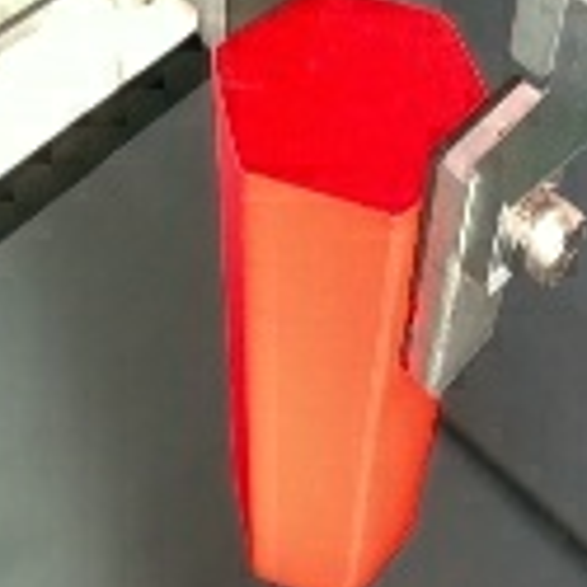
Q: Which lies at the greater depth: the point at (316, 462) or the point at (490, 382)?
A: the point at (490, 382)
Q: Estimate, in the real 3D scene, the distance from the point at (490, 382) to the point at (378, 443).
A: 33.9 cm
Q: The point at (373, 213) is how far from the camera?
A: 11.4 cm
